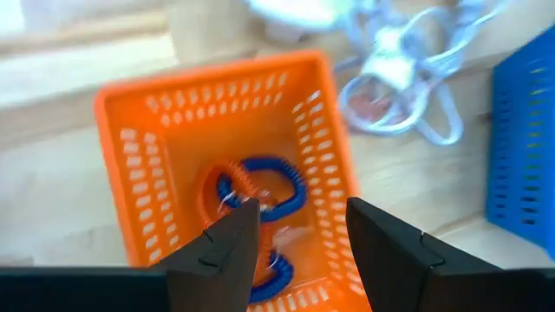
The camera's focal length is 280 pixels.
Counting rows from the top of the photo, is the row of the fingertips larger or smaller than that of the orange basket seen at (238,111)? The row number is larger for the fingertips.
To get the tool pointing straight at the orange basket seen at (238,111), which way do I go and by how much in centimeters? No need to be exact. It needs 4 cm to the left and 2 cm up.
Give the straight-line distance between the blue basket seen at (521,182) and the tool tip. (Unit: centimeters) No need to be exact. My estimate: 17 cm.
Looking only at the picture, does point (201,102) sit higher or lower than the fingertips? In the picture, point (201,102) appears higher than the fingertips.
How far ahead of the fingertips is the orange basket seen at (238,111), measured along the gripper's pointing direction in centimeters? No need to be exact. Something like 8 cm.
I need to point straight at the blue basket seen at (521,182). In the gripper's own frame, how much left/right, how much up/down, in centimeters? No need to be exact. The in-plane displacement from the gripper axis to the blue basket seen at (521,182) amounts to 15 cm to the right and 2 cm down.
